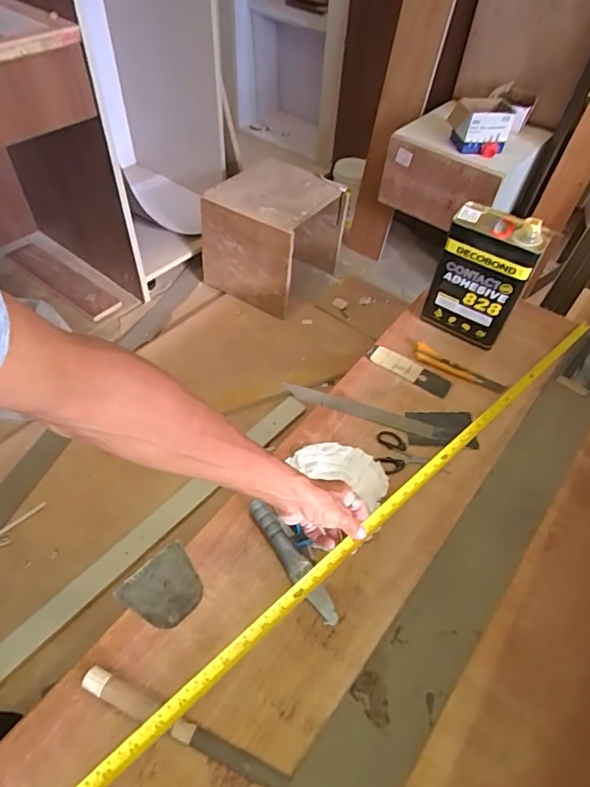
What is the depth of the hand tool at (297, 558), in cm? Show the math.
Edge pixels: (256, 500), (333, 626)
Real size across the line of sight ≈ 21.2 cm
Apparent size = √((333 − 256)² + (626 − 500)²) = 148 px
Focal length ≈ 480 px
Depth = focal length × real size / apparent size = 480 × 21.2 / 148 = 68.8 cm
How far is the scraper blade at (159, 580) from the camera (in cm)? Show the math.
Edge pixels: (121, 602), (183, 546)
Real size across the line of sight ≈ 11.6 cm
Apparent size = √((183 − 121)² + (602 − 546)²) = 84 px
Depth = focal length × real size / apparent size = 480 × 11.6 / 84 = 66.3 cm
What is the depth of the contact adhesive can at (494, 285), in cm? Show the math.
Edge pixels: (510, 214), (452, 335)
Real size across the line of sight ≈ 26.7 cm
Apparent size = √((510 − 452)² + (335 − 214)²) = 134 px
Depth = focal length × real size / apparent size = 480 × 26.7 / 134 = 95.6 cm
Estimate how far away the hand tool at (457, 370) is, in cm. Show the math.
Edge pixels: (412, 347), (500, 393)
Real size across the line of sight ≈ 19.6 cm
Apparent size = √((500 − 412)² + (393 − 347)²) = 99 px
Depth = focal length × real size / apparent size = 480 × 19.6 / 99 = 95.0 cm
